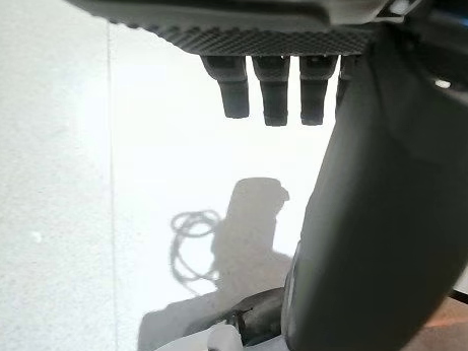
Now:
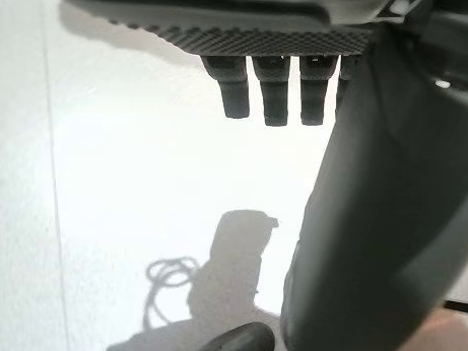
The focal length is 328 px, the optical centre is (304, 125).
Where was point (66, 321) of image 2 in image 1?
[114, 264]
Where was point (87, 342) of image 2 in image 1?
[132, 286]
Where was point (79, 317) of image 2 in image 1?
[126, 262]
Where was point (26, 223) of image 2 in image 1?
[84, 169]
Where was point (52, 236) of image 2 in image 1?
[106, 184]
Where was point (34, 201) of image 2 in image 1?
[91, 149]
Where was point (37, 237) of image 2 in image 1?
[92, 184]
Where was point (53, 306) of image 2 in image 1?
[103, 249]
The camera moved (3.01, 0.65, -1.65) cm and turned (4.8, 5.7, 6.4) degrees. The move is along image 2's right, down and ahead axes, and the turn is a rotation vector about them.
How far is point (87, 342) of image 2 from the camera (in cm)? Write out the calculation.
Same point in image 1: (132, 286)
Lens distortion: small
Without the rotation = (132, 286) rotated by (-4.8, -5.7, -6.4) degrees = (101, 355)
Parallax in x = 101 - 87 = 14 px
Pixels from centre = 101 - 304 = -203 px
Depth = (focal length · move right - pixels from centre · move ahead) / parallax = (328 · 3.01 - (-203) · (-1.65)) / 14 = (987.28 - 334.95) / 14 = 652.33 / 14 = 46.6 cm
